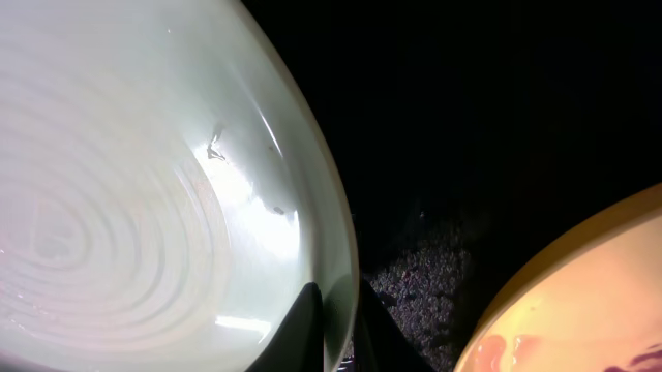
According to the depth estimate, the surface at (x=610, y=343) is 0.101 m from the camera.
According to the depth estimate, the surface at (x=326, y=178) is 0.082 m from the camera.
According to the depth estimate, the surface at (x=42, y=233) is 0.093 m from the camera.
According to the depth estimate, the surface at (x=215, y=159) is 0.081 m from the camera.
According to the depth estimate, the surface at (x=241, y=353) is 0.109 m from the camera.
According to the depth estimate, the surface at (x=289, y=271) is 0.093 m from the camera.
